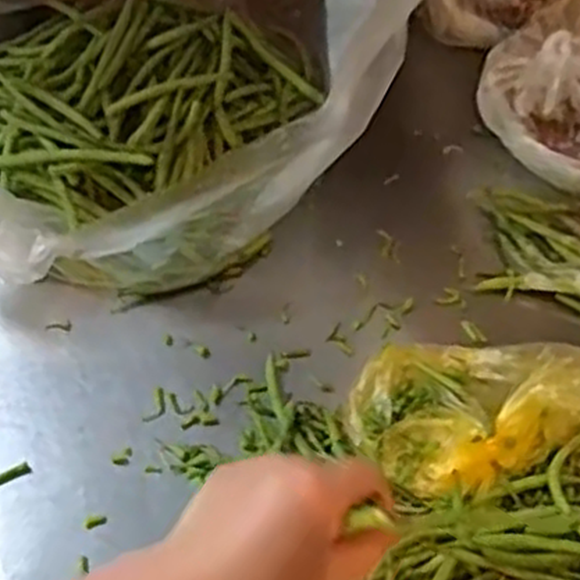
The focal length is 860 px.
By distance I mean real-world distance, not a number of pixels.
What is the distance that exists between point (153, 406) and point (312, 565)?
19.1 cm

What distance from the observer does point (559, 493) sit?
18.96 inches

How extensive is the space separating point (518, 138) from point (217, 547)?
39.2 centimetres

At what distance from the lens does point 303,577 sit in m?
0.34

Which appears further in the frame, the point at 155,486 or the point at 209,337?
the point at 209,337

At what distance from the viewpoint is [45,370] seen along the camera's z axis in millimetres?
523

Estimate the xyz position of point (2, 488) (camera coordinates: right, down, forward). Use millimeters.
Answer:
(-163, 112, 469)

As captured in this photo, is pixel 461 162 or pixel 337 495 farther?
pixel 461 162

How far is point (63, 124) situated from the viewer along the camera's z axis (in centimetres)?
56.2

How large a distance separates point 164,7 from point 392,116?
0.23 m

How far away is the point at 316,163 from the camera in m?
0.53

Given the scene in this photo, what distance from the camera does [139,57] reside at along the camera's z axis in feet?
1.86

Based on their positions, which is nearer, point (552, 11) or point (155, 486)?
point (155, 486)

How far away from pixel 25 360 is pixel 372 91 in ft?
0.87

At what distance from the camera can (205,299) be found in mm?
564

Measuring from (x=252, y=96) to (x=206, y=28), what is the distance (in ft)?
0.17

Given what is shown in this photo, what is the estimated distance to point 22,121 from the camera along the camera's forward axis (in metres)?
0.56

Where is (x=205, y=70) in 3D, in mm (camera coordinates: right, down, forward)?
(-57, -143, 588)

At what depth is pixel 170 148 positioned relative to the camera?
0.56 m

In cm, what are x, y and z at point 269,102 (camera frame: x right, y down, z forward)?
(-1.5, -12.7, 61.1)

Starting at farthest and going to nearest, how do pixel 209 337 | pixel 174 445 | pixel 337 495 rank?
pixel 209 337 > pixel 174 445 > pixel 337 495

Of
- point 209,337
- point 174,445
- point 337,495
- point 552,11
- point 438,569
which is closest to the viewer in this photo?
point 337,495

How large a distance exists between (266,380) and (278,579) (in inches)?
7.71
